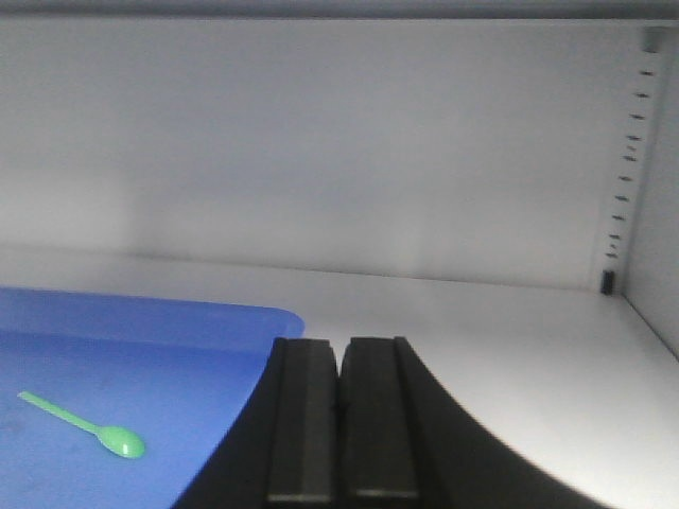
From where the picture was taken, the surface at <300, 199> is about 23.4 in away.
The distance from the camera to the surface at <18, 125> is 25.0 in.
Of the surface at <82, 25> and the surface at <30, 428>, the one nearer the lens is the surface at <30, 428>.
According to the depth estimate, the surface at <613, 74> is 19.4 in from the camera.
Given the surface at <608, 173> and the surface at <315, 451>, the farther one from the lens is the surface at <608, 173>.
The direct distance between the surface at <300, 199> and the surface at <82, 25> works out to 12.1 in.
